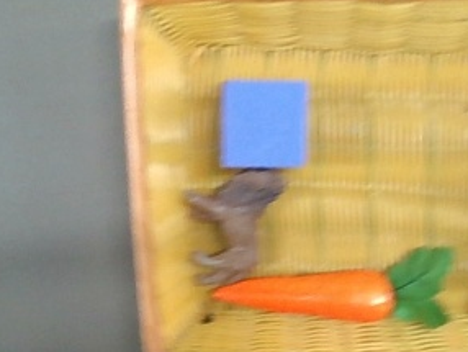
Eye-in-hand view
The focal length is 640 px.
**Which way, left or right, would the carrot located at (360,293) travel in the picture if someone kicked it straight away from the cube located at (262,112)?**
right

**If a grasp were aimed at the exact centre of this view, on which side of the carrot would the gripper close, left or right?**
left

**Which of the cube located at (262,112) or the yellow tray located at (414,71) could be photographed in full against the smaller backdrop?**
the cube

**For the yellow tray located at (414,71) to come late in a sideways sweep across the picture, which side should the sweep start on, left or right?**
left

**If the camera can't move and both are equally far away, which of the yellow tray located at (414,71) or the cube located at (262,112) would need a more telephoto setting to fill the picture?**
the cube

